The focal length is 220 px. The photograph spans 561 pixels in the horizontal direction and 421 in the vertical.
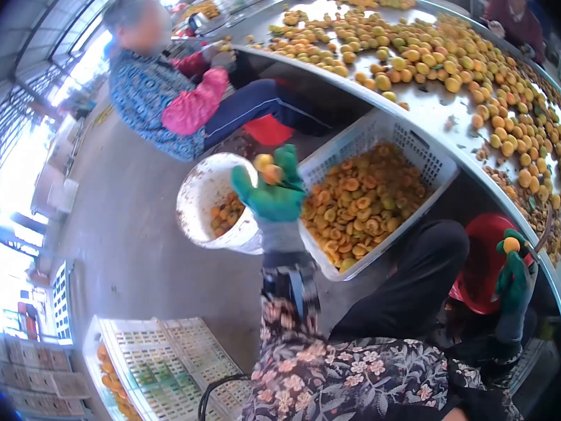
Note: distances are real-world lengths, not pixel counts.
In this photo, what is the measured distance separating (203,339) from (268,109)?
0.971m

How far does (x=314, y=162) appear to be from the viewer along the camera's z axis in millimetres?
684

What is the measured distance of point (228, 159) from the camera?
70.3cm

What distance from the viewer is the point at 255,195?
340 millimetres

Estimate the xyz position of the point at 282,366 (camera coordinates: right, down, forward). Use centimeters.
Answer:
(0.4, 17.8, 20.1)

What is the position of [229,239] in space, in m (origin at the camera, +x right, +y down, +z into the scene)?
(-0.148, 0.085, 0.617)

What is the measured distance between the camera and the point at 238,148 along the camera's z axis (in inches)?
44.87

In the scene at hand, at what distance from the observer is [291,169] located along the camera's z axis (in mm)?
360

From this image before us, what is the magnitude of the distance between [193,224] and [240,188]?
470mm

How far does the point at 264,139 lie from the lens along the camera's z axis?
0.968m

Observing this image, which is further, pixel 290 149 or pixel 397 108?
pixel 397 108

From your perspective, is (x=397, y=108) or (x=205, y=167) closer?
(x=397, y=108)

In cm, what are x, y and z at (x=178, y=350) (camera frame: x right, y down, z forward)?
(-37.4, 51.8, 61.5)

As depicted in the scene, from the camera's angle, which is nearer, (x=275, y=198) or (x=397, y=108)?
(x=275, y=198)

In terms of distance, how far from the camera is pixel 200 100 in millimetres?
561

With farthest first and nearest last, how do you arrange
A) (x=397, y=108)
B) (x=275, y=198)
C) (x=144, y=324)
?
1. (x=144, y=324)
2. (x=397, y=108)
3. (x=275, y=198)

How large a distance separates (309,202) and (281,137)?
1.193 ft

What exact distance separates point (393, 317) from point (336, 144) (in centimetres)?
52.8

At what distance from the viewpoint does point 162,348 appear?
0.554 m

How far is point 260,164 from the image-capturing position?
0.382 meters

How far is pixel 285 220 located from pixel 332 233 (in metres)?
0.425

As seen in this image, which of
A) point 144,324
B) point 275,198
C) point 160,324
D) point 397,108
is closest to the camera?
point 275,198

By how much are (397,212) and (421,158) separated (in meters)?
0.230
